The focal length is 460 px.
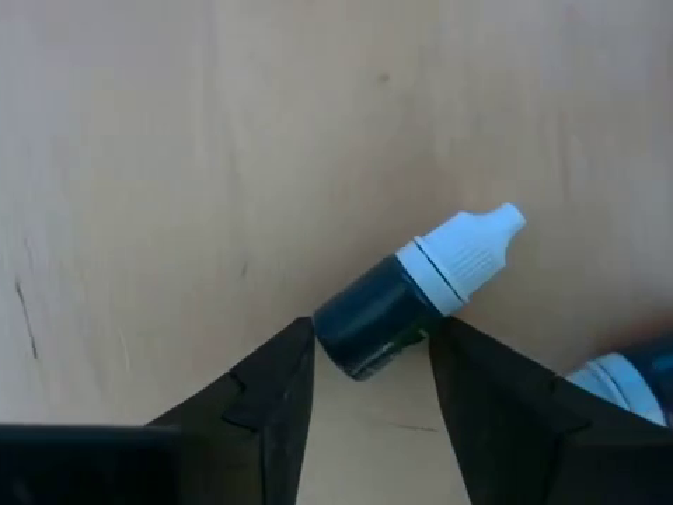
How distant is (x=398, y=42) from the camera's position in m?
0.099

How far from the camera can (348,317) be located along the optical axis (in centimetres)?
8.8

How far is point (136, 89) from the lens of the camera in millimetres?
106

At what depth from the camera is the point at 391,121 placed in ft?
0.329

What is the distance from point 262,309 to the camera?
0.105m

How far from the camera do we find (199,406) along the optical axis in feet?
0.206

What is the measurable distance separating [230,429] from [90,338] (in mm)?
72

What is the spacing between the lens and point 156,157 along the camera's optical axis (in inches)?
4.17

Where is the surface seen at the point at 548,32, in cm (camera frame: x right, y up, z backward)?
(4.4, 4.5, -9.6)

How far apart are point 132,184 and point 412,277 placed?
70 mm

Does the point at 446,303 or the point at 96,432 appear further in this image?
the point at 446,303

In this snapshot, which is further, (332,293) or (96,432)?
(332,293)

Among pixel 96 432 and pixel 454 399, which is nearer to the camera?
pixel 96 432

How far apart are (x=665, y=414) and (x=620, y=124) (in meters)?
0.057

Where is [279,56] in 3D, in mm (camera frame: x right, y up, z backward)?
(-13, 44, -102)

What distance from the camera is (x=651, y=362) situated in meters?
0.086

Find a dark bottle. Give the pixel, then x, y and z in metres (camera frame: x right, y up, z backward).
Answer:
(417, 293), at (0.015, -0.008, -0.084)

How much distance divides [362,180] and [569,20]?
53mm
